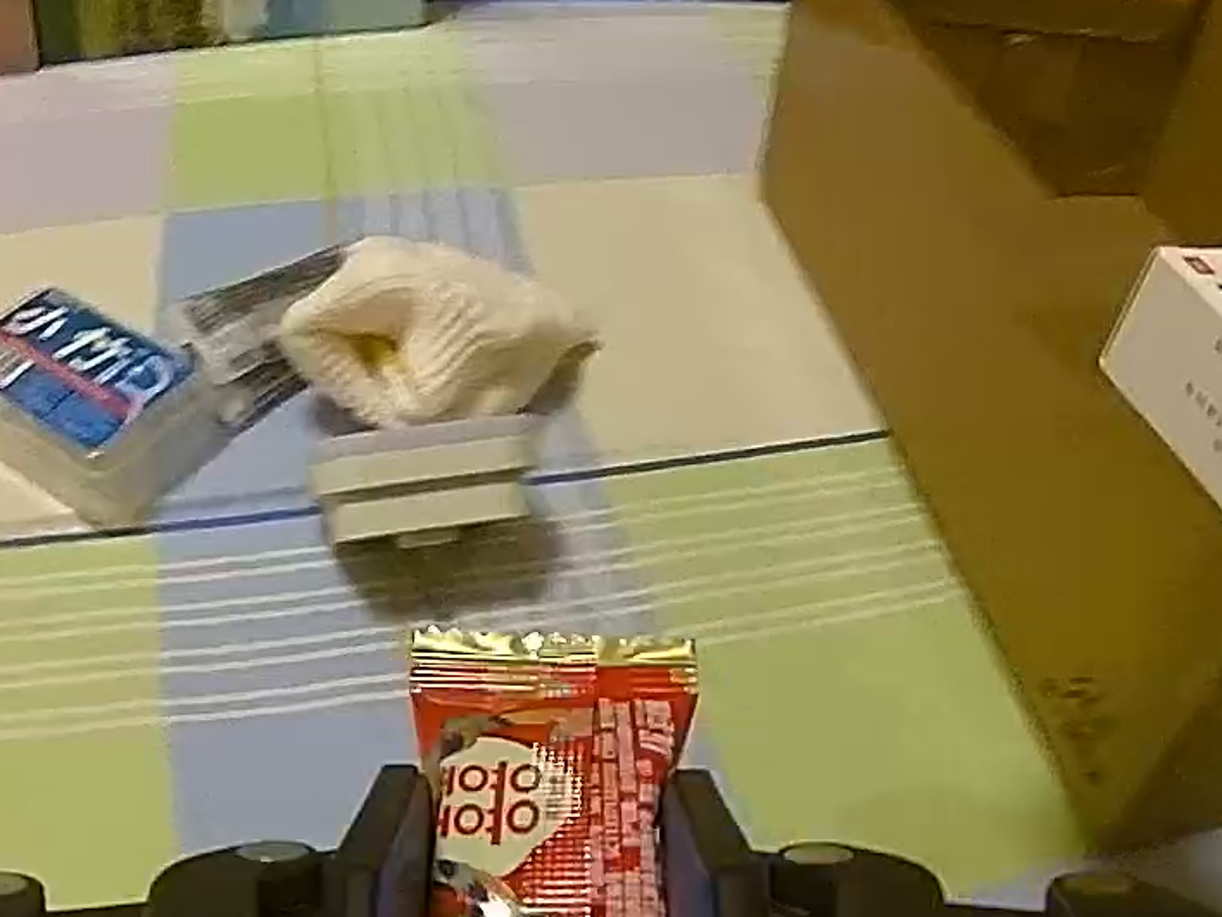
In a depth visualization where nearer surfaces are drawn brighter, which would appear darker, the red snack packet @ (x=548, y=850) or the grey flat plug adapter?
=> the grey flat plug adapter
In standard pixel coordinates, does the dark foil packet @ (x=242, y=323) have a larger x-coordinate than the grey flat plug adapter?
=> no
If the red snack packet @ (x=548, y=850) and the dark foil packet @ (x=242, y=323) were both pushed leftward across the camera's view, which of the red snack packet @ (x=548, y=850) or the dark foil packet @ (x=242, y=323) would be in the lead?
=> the dark foil packet
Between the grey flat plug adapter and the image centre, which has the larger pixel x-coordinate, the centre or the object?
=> the centre
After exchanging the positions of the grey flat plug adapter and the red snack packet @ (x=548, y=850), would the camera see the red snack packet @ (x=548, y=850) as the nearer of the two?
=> no
